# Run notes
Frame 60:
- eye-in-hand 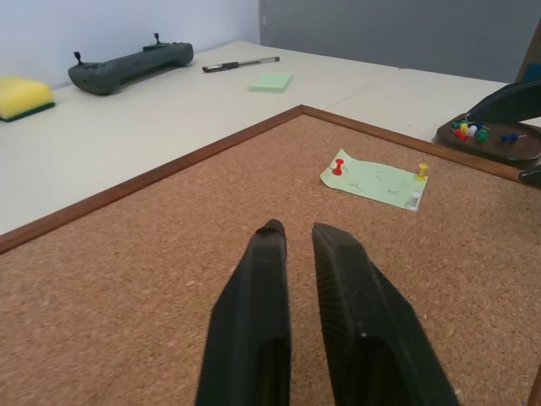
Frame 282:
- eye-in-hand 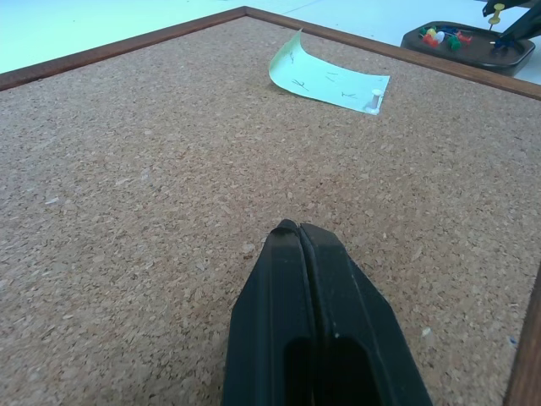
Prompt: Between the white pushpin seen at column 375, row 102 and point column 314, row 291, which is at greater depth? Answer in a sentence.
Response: Of the white pushpin seen at column 375, row 102 and point column 314, row 291, the more remote from the camera is the white pushpin seen at column 375, row 102.

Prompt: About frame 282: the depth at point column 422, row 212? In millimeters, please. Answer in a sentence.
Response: The camera is separated from point column 422, row 212 by 127 millimeters.

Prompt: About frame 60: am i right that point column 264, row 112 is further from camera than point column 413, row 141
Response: yep

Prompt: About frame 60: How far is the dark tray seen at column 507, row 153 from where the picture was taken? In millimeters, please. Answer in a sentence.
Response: The distance from the camera to the dark tray seen at column 507, row 153 comes out to 290 millimeters.

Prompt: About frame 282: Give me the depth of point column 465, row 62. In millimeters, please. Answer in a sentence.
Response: Point column 465, row 62 lies at roughly 244 millimeters from the camera.

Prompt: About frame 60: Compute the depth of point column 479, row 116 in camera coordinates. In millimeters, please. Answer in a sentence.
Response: The estimated depth of point column 479, row 116 from the camera is 238 millimeters.

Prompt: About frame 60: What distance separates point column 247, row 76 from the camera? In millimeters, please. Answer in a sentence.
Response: From where the picture was taken, point column 247, row 76 is about 540 millimeters away.

